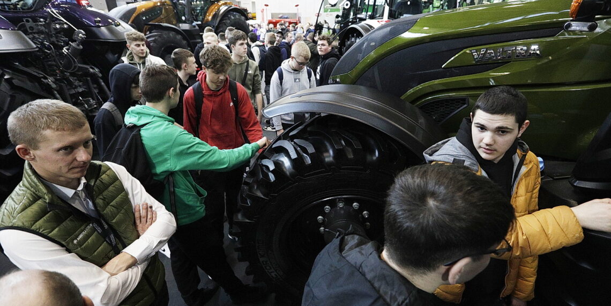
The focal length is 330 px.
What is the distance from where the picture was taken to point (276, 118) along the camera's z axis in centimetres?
383

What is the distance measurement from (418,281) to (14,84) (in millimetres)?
4007

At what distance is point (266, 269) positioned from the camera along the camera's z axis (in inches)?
79.4

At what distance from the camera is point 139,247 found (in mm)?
1436

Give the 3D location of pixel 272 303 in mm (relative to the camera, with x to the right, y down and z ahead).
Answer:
(-235, 1071, 2316)

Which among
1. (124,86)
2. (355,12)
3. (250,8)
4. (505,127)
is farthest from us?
(250,8)

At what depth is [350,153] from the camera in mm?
1750

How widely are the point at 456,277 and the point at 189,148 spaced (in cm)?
152

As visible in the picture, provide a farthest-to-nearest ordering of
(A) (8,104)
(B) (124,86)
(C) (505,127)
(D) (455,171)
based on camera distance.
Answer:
1. (A) (8,104)
2. (B) (124,86)
3. (C) (505,127)
4. (D) (455,171)

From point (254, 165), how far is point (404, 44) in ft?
4.10

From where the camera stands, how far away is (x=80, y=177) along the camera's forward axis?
134cm

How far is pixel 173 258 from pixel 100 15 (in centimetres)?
466

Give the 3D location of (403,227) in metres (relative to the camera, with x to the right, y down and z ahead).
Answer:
(0.26, 0.20, 0.86)

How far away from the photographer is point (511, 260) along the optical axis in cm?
155

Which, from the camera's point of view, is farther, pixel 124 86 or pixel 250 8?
pixel 250 8

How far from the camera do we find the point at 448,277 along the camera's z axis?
89 cm

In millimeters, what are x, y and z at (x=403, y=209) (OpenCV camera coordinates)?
(263, 150, 874)

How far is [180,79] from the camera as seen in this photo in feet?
11.0

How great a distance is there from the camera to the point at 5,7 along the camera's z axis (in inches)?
160

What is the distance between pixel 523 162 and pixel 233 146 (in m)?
2.20

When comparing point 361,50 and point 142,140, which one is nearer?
point 142,140

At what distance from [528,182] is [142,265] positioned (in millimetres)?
1767

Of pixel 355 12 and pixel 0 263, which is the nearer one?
pixel 0 263
